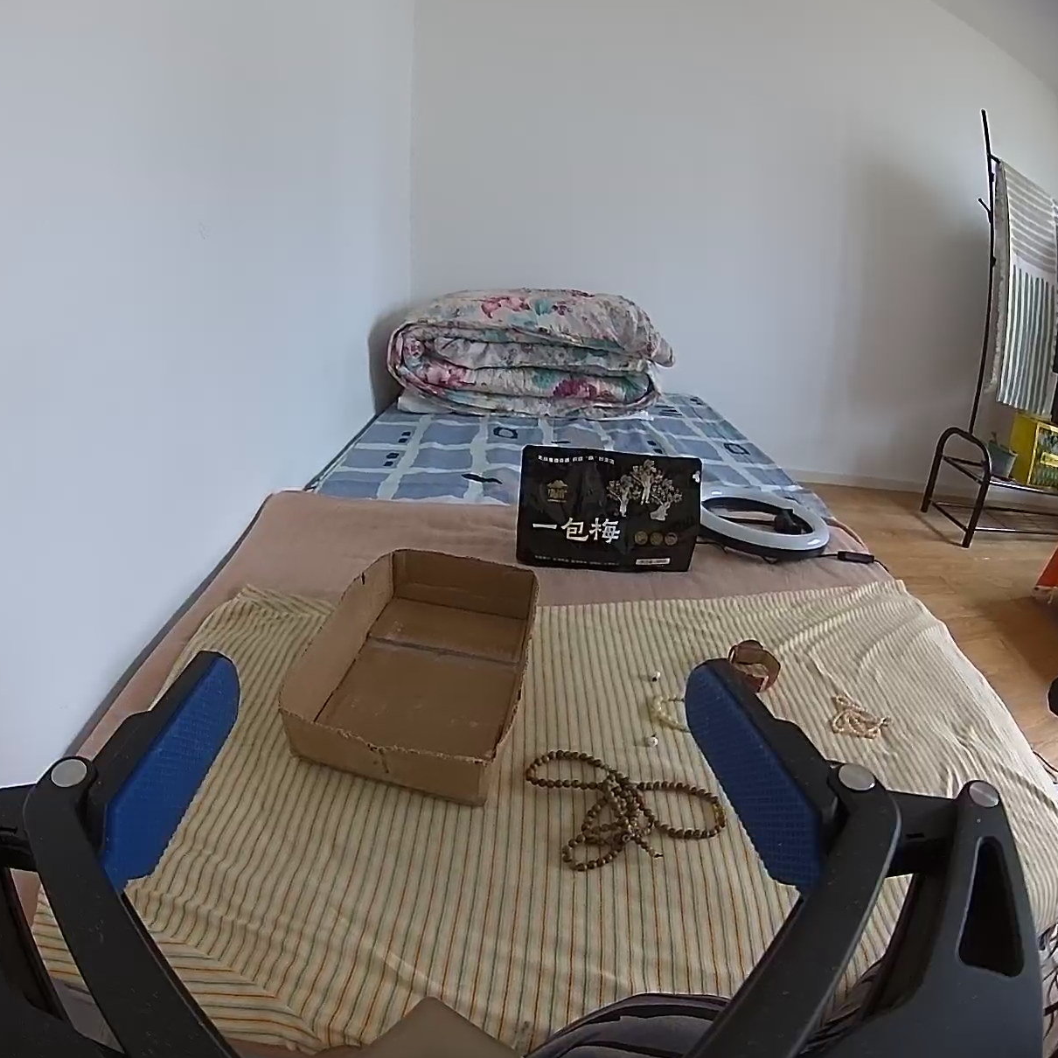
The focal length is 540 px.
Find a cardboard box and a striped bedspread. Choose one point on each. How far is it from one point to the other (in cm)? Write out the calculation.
Cardboard box: at (404, 690), depth ≈ 46.3 cm
Striped bedspread: at (312, 900), depth ≈ 27.5 cm
Difference in the image plane ≈ 10.5 cm
Depth difference = 46.3 − 27.5 = 18.8 cm
Straight-line distance = √(difference in the image plane² + depth difference²) = √(10.5² + 18.8²) = 21.5 cm
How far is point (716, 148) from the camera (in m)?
1.40
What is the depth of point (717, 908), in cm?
25.4
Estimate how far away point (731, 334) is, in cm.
167.1
